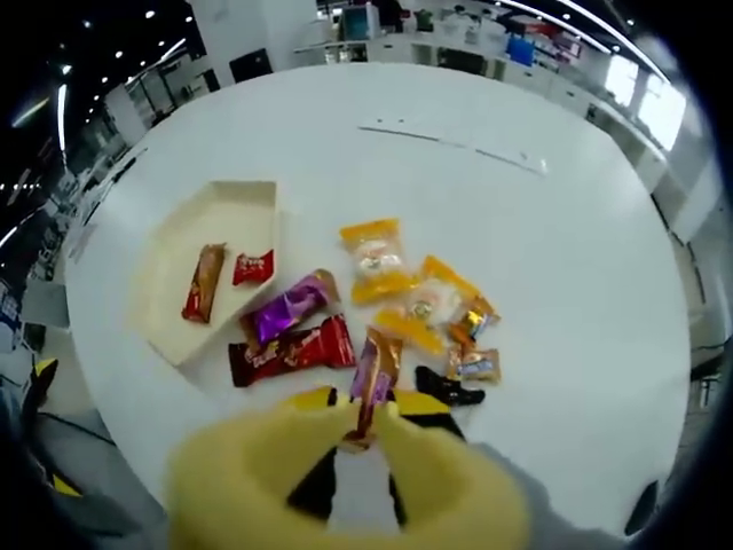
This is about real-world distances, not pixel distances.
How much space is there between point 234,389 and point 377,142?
334 mm

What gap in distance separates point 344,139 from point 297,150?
2.78 inches

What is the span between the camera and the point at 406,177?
25.2 cm

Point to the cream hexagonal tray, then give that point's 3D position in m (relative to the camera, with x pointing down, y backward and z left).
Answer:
(172, 300), at (0.021, -0.200, 0.204)

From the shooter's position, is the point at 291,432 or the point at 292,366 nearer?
the point at 291,432

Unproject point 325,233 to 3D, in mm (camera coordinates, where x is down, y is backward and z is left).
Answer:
(-45, -223, 34)

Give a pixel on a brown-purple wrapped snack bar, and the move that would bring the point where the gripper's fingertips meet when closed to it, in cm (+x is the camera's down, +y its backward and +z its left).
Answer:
(372, 378), offset (-0.3, 0.6, 0.6)

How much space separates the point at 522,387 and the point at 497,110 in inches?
20.30

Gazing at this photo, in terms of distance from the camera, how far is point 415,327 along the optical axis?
6.11 inches

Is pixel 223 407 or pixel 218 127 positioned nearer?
pixel 223 407

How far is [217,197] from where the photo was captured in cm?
25.0

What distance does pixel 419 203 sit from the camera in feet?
0.758

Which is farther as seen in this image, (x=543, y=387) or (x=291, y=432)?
(x=543, y=387)

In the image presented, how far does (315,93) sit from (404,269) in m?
0.545

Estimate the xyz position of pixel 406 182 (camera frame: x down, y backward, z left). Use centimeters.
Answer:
(-10.9, -24.8, -4.8)

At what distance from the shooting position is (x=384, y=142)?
0.961 feet

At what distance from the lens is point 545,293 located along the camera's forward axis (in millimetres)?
172

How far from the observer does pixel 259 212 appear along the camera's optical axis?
23.7 centimetres

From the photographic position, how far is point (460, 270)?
0.191 m
